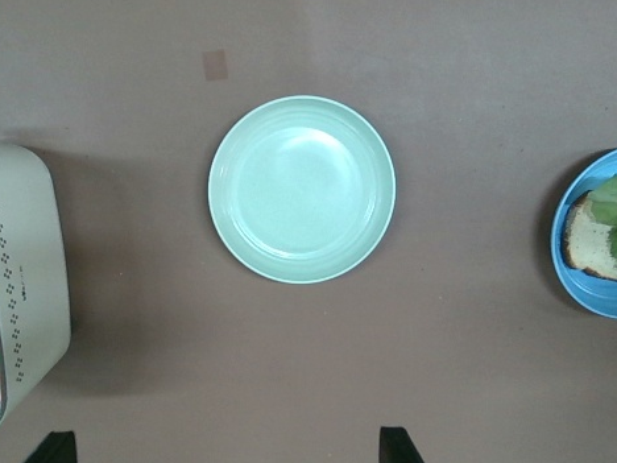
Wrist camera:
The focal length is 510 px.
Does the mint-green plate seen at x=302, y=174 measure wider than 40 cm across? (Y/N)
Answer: N.
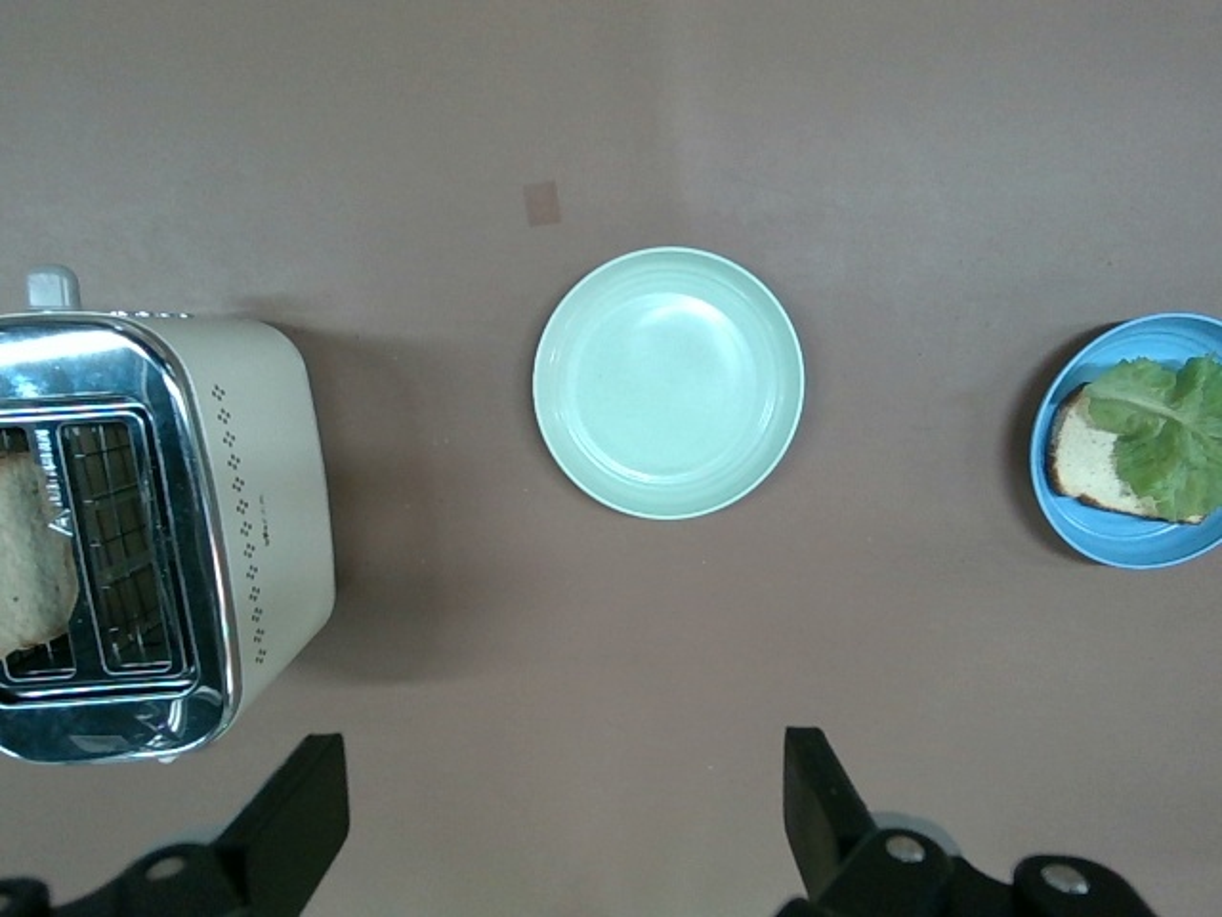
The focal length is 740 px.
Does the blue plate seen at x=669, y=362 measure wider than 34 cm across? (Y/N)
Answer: N.
